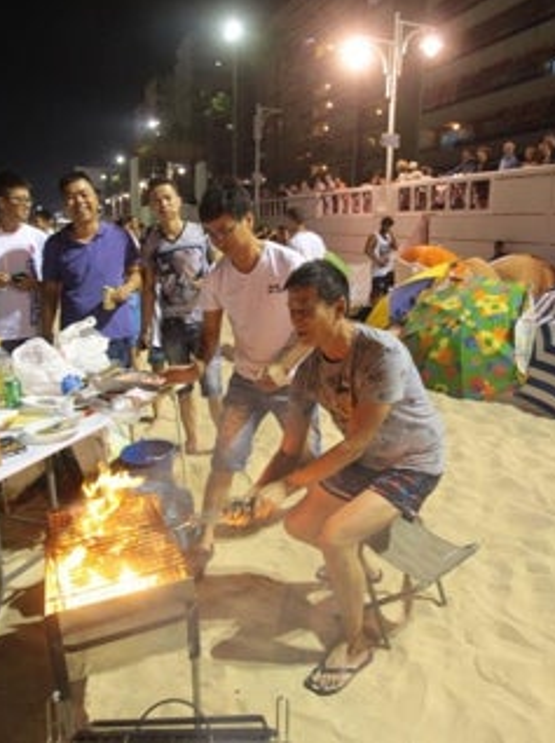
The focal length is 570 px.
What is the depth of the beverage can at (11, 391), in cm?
346.7
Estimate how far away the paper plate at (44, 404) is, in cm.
345.9
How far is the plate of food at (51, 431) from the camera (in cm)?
308.4
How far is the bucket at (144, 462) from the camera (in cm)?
366.8
